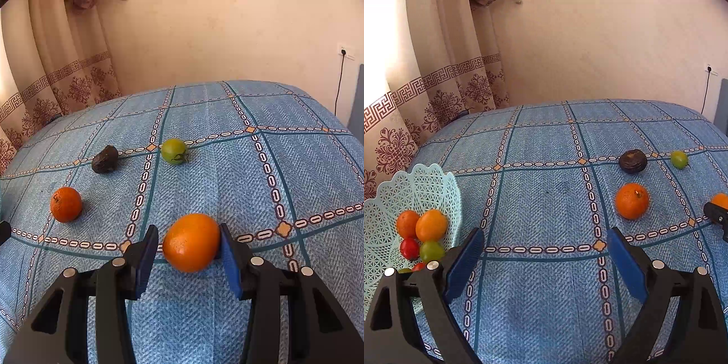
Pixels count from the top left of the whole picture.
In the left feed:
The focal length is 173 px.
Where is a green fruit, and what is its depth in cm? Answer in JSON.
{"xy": [174, 151], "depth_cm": 17.1}
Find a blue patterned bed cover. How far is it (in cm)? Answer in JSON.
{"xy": [287, 179], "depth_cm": 14.0}
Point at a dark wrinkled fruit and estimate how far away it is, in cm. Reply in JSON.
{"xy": [105, 162], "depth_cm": 18.0}
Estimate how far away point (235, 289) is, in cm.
6.9
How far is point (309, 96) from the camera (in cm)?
26.0
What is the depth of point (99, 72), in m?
0.763
